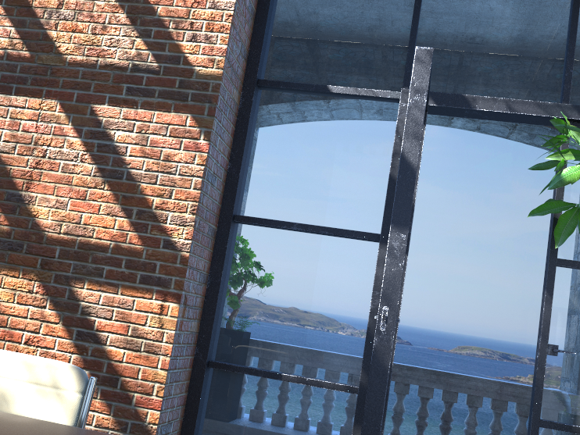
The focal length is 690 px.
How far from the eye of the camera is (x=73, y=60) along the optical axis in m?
3.82

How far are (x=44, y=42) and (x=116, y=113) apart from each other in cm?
63

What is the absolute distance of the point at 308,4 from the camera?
4.17m

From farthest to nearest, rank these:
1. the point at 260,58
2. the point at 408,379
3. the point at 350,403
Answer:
the point at 408,379, the point at 260,58, the point at 350,403

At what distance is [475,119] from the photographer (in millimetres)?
7322

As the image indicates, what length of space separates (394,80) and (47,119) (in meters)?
1.95

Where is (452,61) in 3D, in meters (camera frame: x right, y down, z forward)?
(0.93, -0.89, 3.96)

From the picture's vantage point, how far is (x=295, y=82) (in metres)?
4.05

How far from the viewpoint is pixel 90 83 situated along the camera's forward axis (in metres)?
3.78

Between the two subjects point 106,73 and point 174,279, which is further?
point 106,73

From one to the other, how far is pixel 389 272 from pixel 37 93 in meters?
2.21

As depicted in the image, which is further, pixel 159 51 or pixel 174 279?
pixel 159 51

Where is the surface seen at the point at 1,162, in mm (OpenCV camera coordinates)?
(-1582, -304, 3780)

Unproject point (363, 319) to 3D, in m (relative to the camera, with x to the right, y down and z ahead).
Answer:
(0.40, 0.55, 3.78)

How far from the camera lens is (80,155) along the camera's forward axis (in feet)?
12.2

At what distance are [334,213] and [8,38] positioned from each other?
2090mm

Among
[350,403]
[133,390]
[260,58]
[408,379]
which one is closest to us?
[133,390]

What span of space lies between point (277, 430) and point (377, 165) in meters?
1.56

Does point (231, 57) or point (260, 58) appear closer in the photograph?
point (231, 57)

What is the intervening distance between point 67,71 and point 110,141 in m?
0.50

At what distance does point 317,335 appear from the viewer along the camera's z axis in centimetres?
380

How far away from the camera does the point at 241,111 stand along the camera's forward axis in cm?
403

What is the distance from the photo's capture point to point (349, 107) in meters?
4.01
